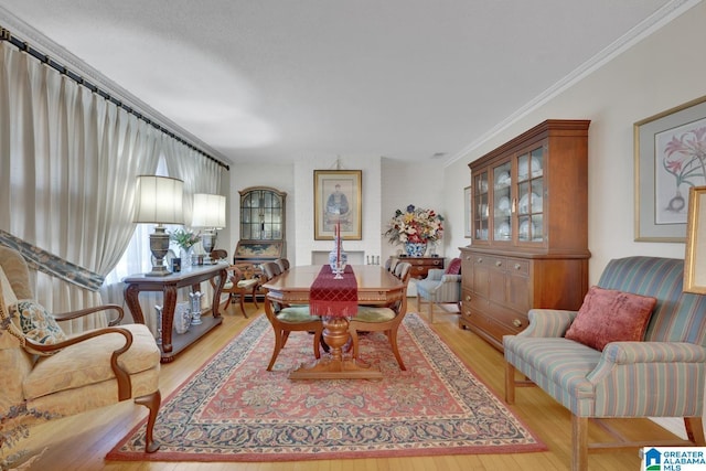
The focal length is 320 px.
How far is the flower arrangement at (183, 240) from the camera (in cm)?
376.4
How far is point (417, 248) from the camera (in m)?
5.684
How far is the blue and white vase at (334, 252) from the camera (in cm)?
325.0
